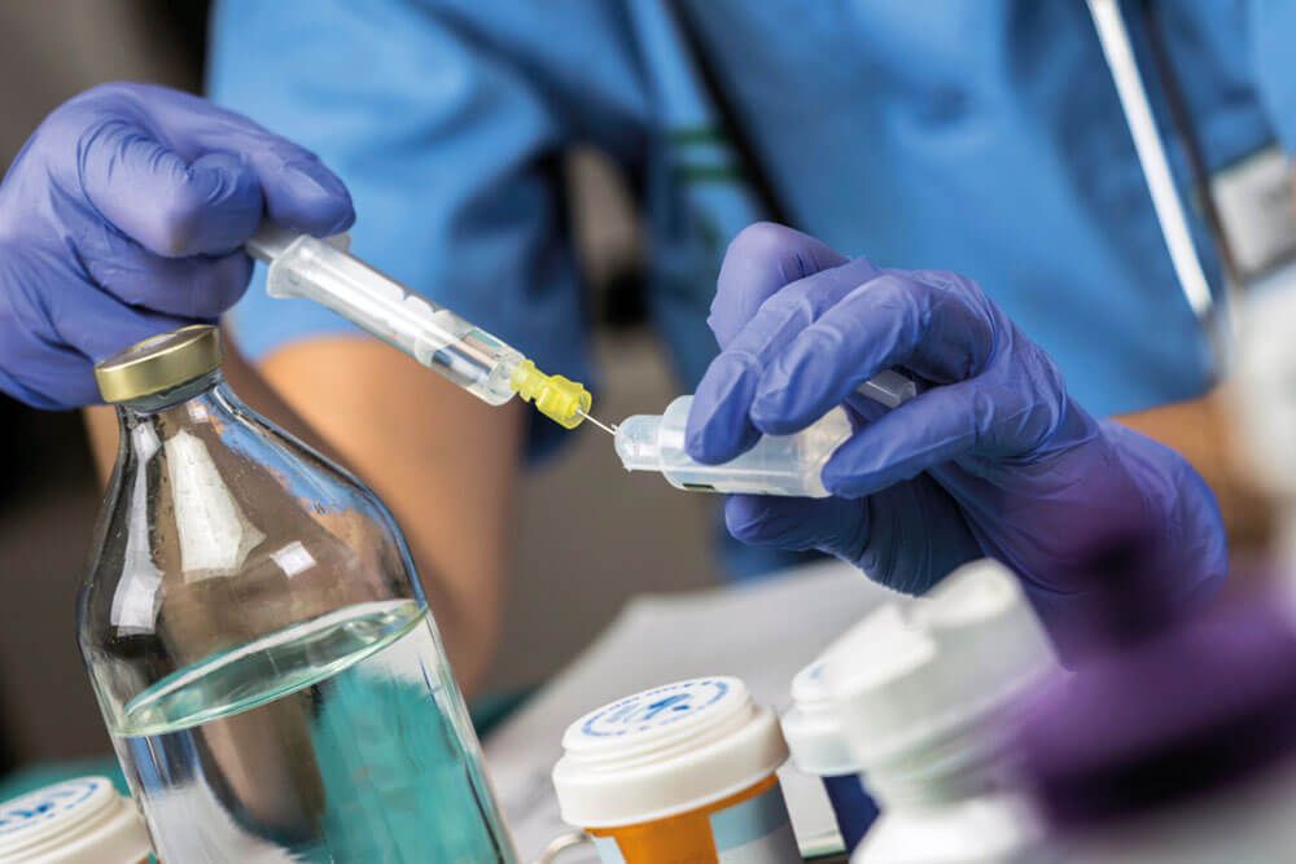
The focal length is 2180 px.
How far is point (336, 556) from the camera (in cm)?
53.2
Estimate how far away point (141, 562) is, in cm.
51.6
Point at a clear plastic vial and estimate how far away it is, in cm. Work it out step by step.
Location: (740, 472)
Edges: (616, 446), (826, 461)
Apparent size = √((826 - 616)² + (461 - 446)²) = 211 px
True size ≈ 5.1 cm
Distance = focal length · true size / apparent size = 2180 · 5.1 / 211 = 52.7 cm
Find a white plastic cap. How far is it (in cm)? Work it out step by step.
Location: (665, 753)
Edges: (554, 784), (776, 722)
Apparent size = √((776 - 554)² + (784 - 722)²) = 230 px
True size ≈ 5.1 cm
Distance = focal length · true size / apparent size = 2180 · 5.1 / 230 = 48.3 cm
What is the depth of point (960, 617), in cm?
40.7
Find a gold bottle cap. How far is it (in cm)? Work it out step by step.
Location: (160, 363)
Edges: (99, 386), (219, 341)
Apparent size = √((219 - 99)² + (386 - 341)²) = 128 px
True size ≈ 3.0 cm
Distance = focal length · true size / apparent size = 2180 · 3.0 / 128 = 51.1 cm
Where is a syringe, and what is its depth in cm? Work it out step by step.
Location: (412, 323)
Edges: (249, 240), (596, 421)
Apparent size = √((596 - 249)² + (421 - 240)²) = 391 px
True size ≈ 11.0 cm
Distance = focal length · true size / apparent size = 2180 · 11.0 / 391 = 61.3 cm
